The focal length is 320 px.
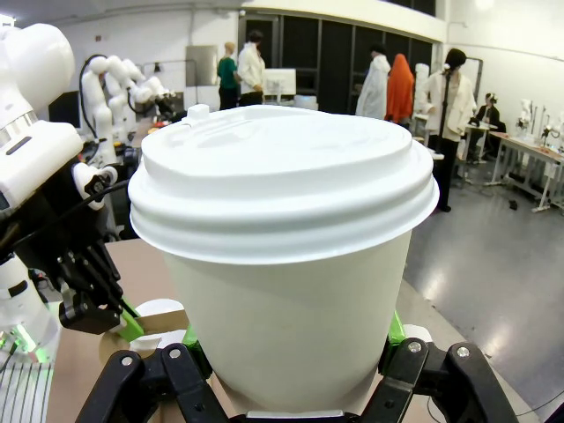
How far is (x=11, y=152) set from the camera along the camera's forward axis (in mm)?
144

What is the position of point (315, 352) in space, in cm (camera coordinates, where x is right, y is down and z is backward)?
(0.9, 3.5, -8.1)

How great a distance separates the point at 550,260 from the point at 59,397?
134.68 inches

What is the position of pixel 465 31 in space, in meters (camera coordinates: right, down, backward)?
(3.927, -4.026, -5.259)

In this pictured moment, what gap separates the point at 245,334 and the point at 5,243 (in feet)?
0.64

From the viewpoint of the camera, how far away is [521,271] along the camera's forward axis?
2.13 metres

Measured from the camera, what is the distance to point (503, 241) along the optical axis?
2.57 meters

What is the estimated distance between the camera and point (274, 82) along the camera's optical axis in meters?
4.38

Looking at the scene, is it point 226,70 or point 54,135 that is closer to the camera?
point 54,135

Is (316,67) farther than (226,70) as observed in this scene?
Yes

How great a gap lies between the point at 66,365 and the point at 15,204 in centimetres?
48.2

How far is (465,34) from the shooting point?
5.29 meters

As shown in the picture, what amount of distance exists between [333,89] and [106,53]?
170.10 inches

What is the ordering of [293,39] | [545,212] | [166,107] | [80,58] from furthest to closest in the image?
[293,39] → [80,58] → [545,212] → [166,107]

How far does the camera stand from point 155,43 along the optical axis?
15.339 ft

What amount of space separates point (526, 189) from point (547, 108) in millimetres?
1707

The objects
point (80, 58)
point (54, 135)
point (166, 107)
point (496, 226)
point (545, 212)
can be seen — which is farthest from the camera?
point (80, 58)

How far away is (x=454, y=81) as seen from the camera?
8.124ft

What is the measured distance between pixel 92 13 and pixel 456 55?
529.2cm

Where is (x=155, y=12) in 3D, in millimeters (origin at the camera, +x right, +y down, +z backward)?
(-2157, -3521, -4402)

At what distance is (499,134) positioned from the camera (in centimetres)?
364.0

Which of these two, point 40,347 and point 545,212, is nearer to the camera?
point 40,347

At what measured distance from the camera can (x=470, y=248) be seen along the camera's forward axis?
2.48 m
